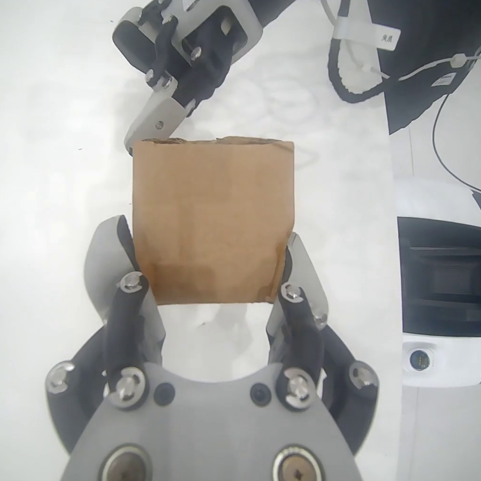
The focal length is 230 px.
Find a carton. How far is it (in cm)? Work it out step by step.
Position in the image: (213, 214)
Opposite edges: (212, 140), (214, 303)
Size in the image = √((214 − 212)² + (303 − 140)²) = 163 px
Physical size ≈ 8.5 cm
Distance = focal length × physical size ÷ size in the image = 230 × 8.5 ÷ 163 = 12.0 cm
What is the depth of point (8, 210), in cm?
20.9
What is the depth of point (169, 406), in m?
0.055
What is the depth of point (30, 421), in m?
0.181
